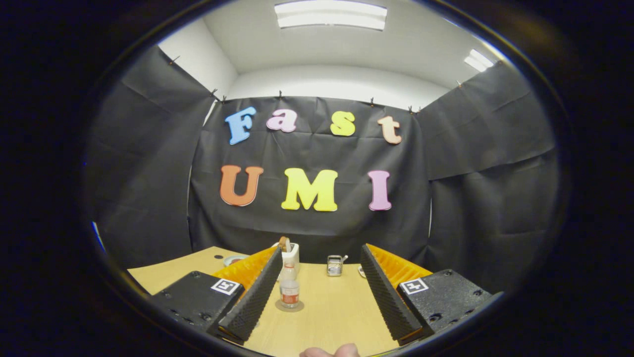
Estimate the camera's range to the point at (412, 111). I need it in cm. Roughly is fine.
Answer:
Around 125 cm
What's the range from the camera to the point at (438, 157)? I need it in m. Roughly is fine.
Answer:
Around 0.95 m
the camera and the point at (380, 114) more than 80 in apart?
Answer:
No
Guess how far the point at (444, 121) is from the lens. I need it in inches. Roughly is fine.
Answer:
Around 35 in
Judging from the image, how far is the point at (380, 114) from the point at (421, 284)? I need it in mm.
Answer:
Around 1430 mm
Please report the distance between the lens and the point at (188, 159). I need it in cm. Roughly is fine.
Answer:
Around 97 cm
